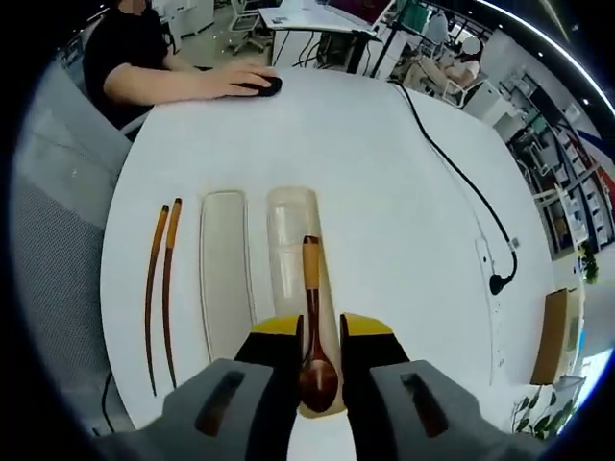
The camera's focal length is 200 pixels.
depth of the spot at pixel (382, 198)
The spot at pixel (382, 198) sits 26.1 centimeters from the camera.

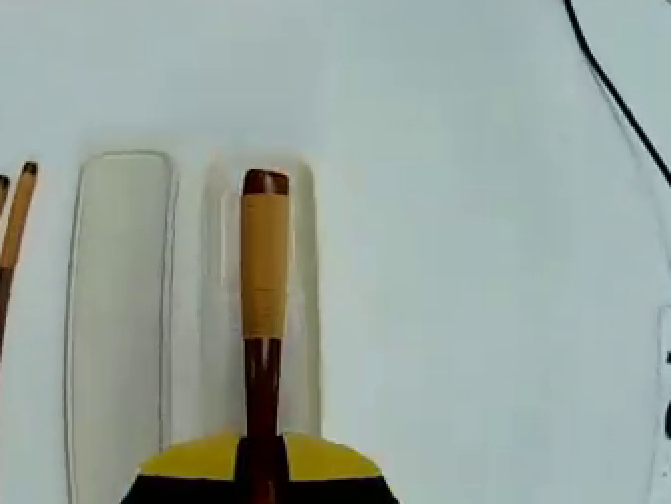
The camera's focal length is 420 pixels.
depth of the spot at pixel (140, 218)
The spot at pixel (140, 218) sits 19.6 centimeters from the camera.

